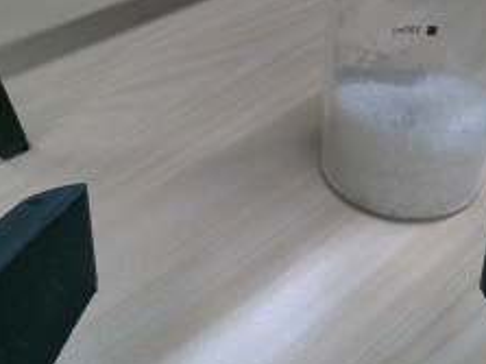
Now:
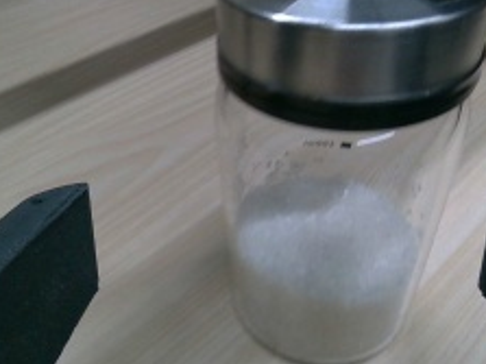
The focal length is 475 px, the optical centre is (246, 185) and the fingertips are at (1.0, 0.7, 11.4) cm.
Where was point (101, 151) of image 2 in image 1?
[187, 59]
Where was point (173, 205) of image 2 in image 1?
[259, 101]
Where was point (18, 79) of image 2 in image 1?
[103, 4]
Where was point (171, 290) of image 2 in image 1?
[262, 164]
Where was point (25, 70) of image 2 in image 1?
out of view
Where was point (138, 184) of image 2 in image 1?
[225, 84]
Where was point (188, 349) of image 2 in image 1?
[281, 206]
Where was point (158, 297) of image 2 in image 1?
[250, 168]
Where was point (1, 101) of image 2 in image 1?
[92, 20]
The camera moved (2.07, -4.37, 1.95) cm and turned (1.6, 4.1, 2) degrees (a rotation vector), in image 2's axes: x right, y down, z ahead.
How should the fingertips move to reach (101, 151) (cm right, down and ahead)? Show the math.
Same point in image 1: (187, 59)
Lens distortion: small
Without the rotation = (187, 59) rotated by (-1.6, -4.1, -2) degrees = (148, 74)
Disparity in y = 74 - 151 = -77 px
Pixels from centre = 74 - 185 = -111 px
Depth = (focal length * move down - pixels from centre * move ahead) / disparity = (475 * (-4.37) - (-111) * 1.95) / (-77) = (-2075.75 - (-216.45)) / (-77) = -1859.3 / (-77) = 24.1 cm
Right of the camera = (x - centre x) * depth / focal length = (101 - 246) * 24.1 / 475 = -7.4 cm
Down from the camera = (y - centre y) * depth / focal length = (151 - 185) * 24.1 / 475 = -1.7 cm
From the fingertips = (right, down, depth) - fingertips = (-7.4, -1.7, 24.1) - (1.0, 0.7, 11.4) = (-8.4, -2.4, 12.7) cm
Between the fingers? no
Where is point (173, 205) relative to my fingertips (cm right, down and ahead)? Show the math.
Same point in image 1: (259, 101)
Lens distortion: small
Without the rotation = (259, 101) rotated by (-1.6, -4.1, -2) degrees = (222, 115)
Disparity in y = 115 - 205 = -90 px
Pixels from centre = 115 - 185 = -70 px
Depth = (focal length * move down - pixels from centre * move ahead) / disparity = (475 * (-4.37) - (-70) * 1.95) / (-90) = (-2075.75 - (-136.5)) / (-90) = -1939.25 / (-90) = 21.5 cm
Right of the camera = (x - centre x) * depth / focal length = (173 - 246) * 21.5 / 475 = -3.3 cm
Down from the camera = (y - centre y) * depth / focal length = (205 - 185) * 21.5 / 475 = 0.9 cm
From the fingertips = (right, down, depth) - fingertips = (-3.3, 0.9, 21.5) - (1.0, 0.7, 11.4) = (-4.3, 0.2, 10.1) cm
Between the fingers? no
